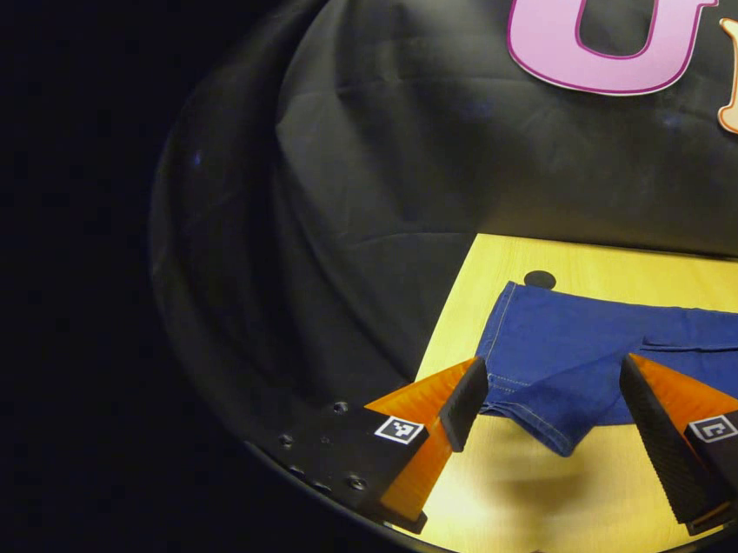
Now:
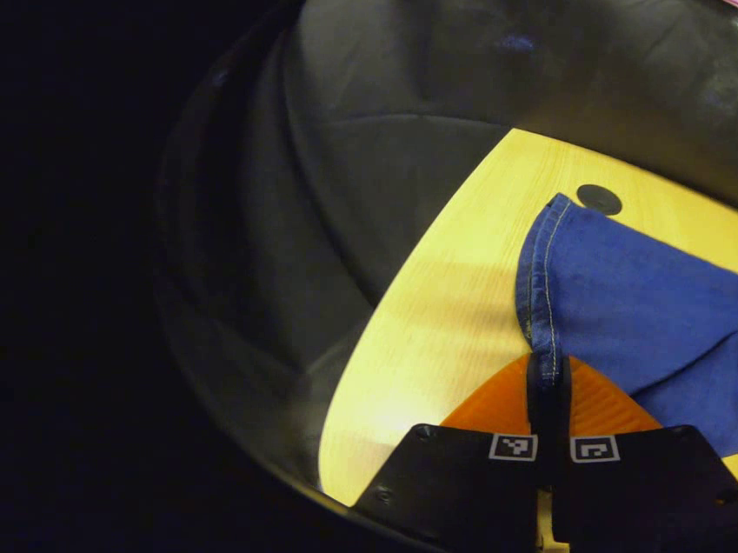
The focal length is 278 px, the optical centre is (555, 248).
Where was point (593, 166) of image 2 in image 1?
[537, 252]
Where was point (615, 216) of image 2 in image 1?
[552, 288]
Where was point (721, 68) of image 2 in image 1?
[602, 156]
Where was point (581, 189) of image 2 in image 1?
[527, 275]
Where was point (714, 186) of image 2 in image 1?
[633, 240]
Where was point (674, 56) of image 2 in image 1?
[566, 163]
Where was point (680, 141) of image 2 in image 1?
[592, 218]
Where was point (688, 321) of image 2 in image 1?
[596, 345]
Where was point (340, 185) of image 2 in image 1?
[363, 286]
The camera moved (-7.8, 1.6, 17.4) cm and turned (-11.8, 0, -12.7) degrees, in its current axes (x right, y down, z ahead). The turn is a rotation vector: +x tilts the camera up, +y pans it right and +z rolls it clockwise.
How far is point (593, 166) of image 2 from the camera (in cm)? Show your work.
Same point in image 1: (537, 252)
Lens distortion: too large to triangulate
Depth by eye ≈ 36.8 cm
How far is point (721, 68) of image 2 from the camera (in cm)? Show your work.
Same point in image 1: (602, 156)
Lens distortion: too large to triangulate
Depth by eye ≈ 22.6 cm
